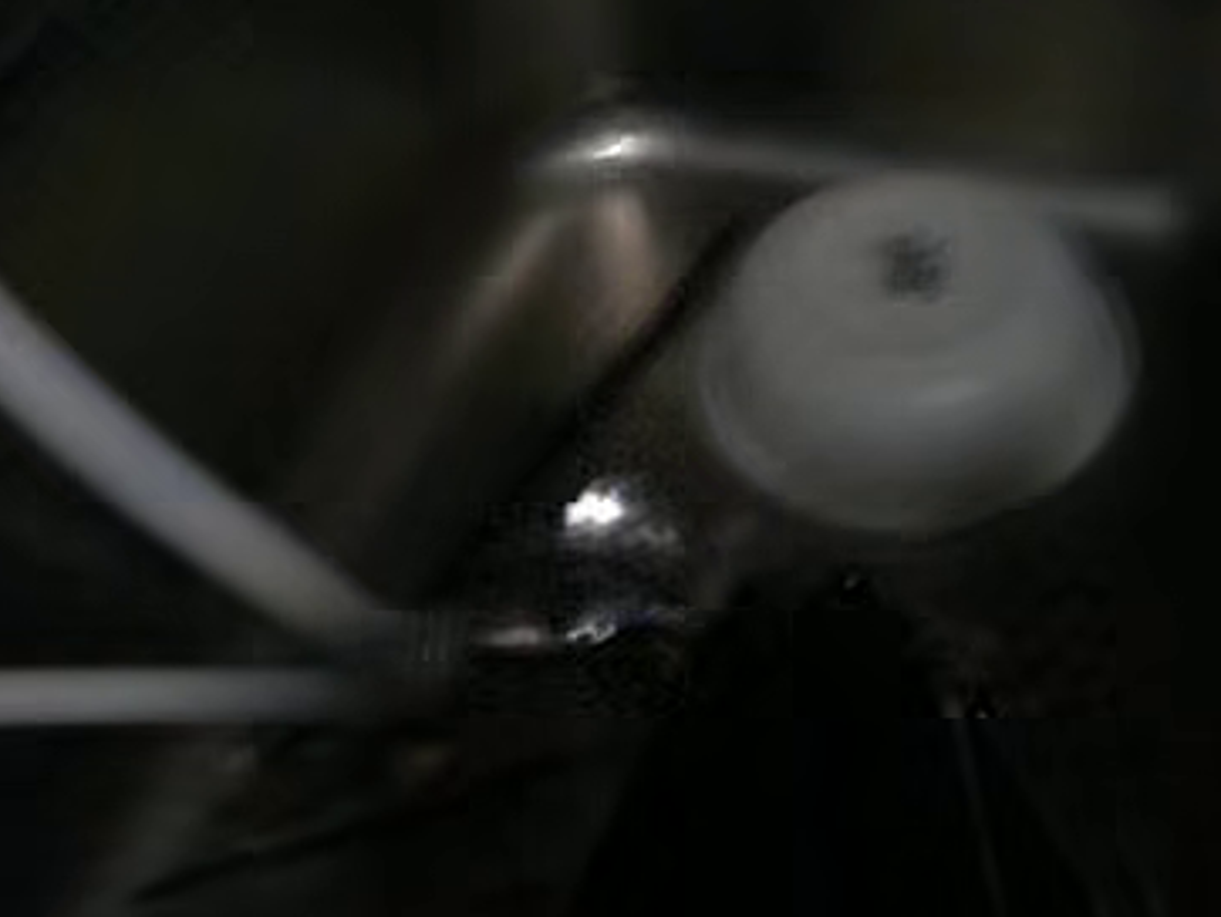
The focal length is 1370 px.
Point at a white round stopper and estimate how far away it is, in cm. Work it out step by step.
Pixel: (915, 355)
Edges: (769, 497), (1051, 226)
Apparent size = √((1051 - 769)² + (497 - 226)²) = 391 px
True size ≈ 13.9 cm
Depth = focal length × true size / apparent size = 1370 × 13.9 / 391 = 48.7 cm
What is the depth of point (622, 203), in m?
0.543
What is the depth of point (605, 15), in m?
0.512
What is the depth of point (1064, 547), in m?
0.436
